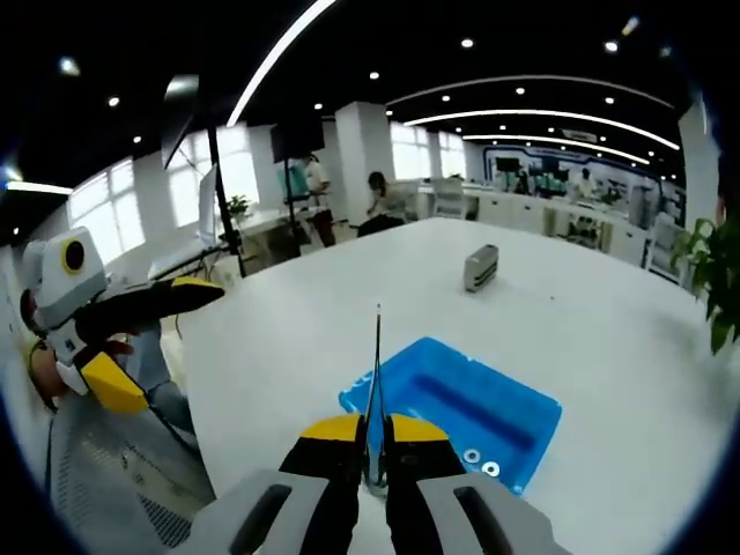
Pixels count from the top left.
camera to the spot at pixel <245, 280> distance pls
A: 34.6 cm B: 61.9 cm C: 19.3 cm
B: 61.9 cm

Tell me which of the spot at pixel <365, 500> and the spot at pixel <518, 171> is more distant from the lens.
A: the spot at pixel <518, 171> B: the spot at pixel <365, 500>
A: the spot at pixel <518, 171>

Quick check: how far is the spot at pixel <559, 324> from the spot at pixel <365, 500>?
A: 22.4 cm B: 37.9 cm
B: 37.9 cm

